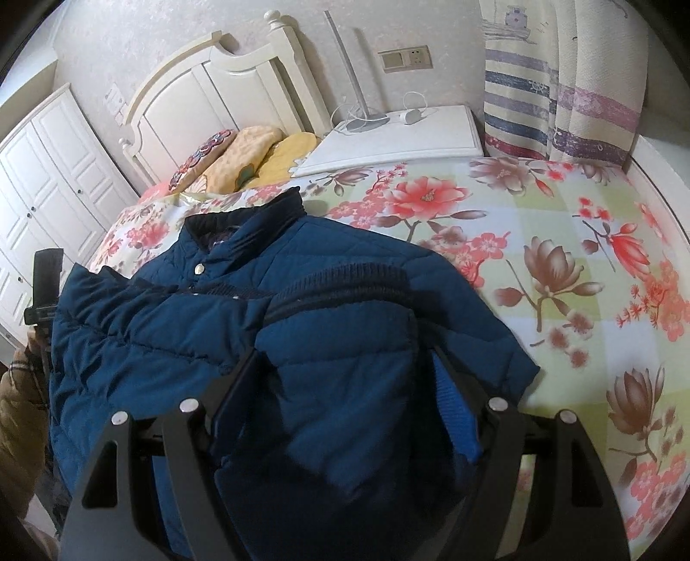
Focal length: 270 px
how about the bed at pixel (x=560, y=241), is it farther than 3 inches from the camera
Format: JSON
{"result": true}
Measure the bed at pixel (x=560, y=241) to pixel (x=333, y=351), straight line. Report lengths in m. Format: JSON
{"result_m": 0.202}
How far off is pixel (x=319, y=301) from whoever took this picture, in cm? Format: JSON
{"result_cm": 11.7}
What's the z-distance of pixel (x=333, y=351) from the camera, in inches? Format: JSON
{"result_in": 4.2}
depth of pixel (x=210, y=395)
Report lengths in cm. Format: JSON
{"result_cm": 7.6}
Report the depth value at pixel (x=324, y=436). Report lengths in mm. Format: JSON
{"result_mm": 88}
